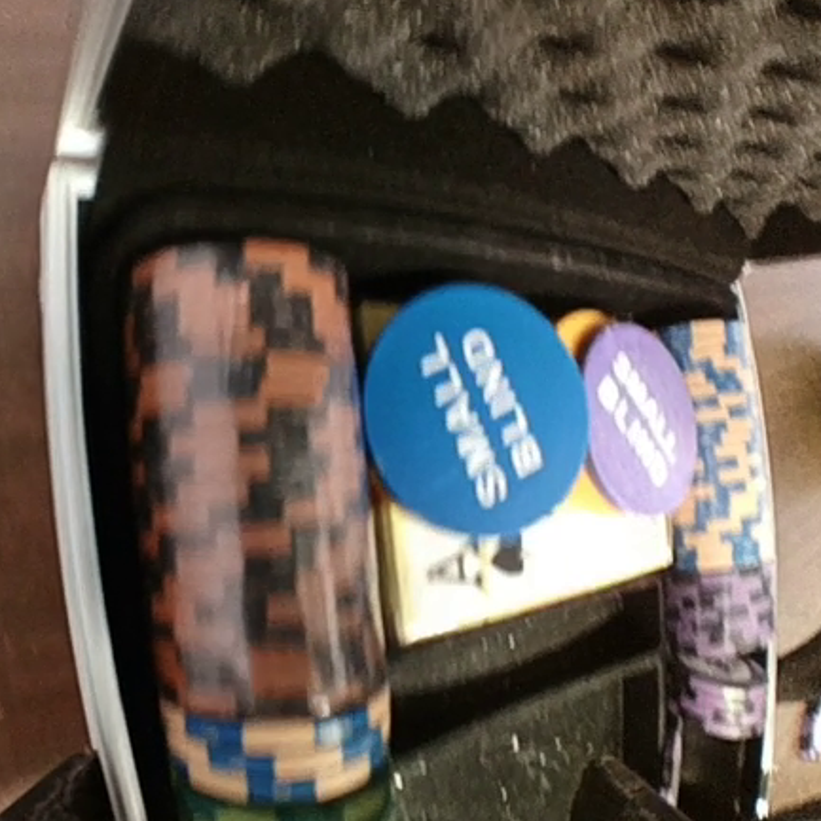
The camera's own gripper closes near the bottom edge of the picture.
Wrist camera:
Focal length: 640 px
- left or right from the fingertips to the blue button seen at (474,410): right
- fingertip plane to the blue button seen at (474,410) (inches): 1.6
